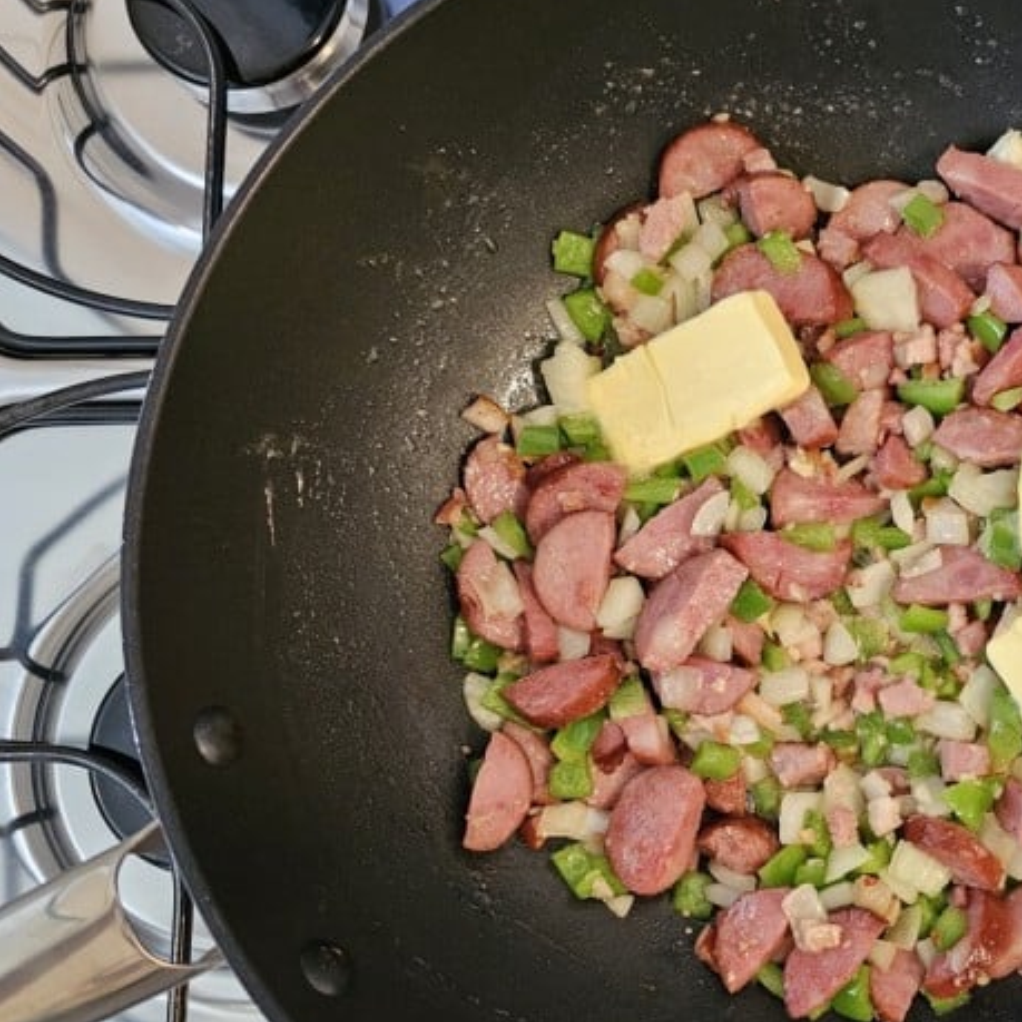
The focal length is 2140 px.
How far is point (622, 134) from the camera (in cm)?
55.8
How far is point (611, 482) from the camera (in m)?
0.558
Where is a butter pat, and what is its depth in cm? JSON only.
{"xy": [698, 381], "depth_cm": 54.8}
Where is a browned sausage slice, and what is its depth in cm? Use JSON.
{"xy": [655, 829], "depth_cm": 54.5}
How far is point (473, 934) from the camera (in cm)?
54.2
